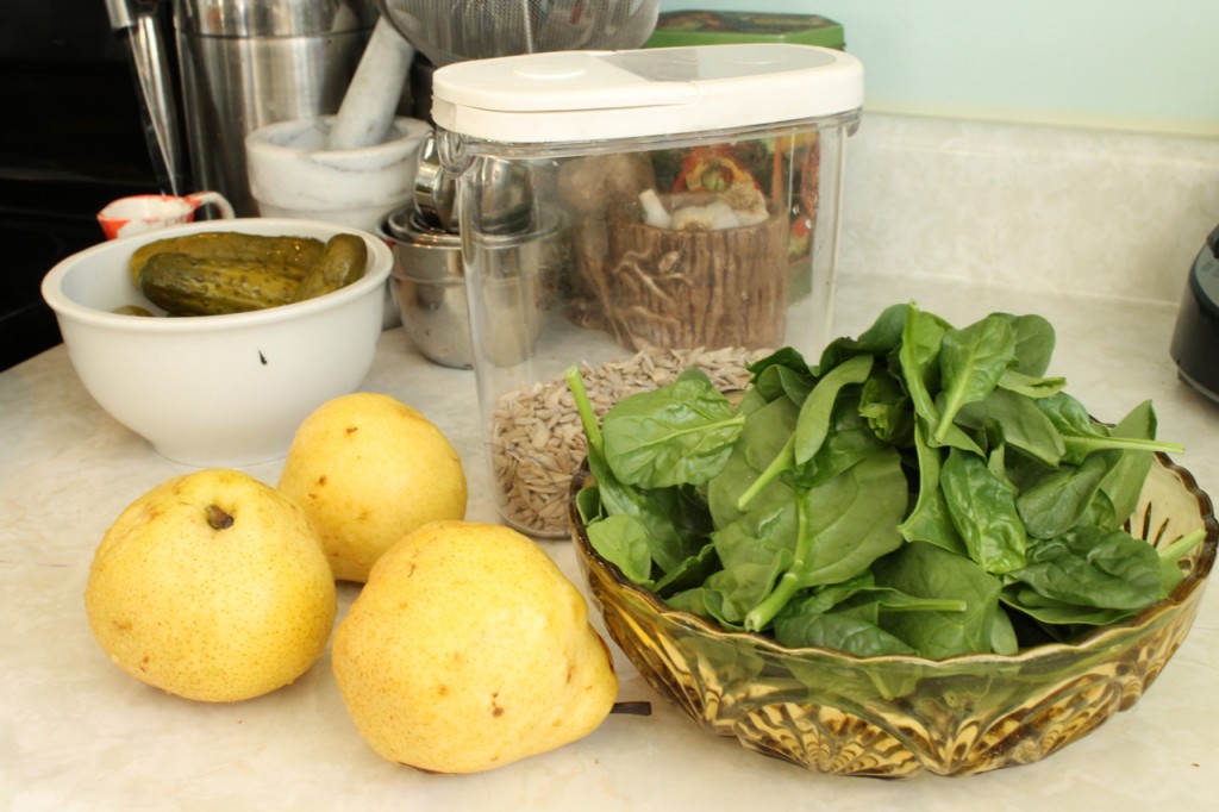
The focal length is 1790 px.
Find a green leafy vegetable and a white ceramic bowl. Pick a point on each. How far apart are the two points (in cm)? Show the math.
Green leafy vegetable: at (885, 494), depth ≈ 60.1 cm
White ceramic bowl: at (216, 355), depth ≈ 78.5 cm
Offset across the image ≈ 27.1 cm
Depth offset = 78.5 - 60.1 = 18.4 cm
Total distance = √(offset across the image² + depth offset²) = √(27.1² + 18.4²) = 32.8 cm
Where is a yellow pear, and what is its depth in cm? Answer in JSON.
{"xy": [470, 651], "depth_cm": 59.1}
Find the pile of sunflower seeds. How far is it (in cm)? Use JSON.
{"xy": [560, 433], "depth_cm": 75.5}
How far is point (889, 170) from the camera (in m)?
1.023
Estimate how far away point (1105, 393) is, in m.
0.888
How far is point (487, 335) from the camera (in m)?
0.775
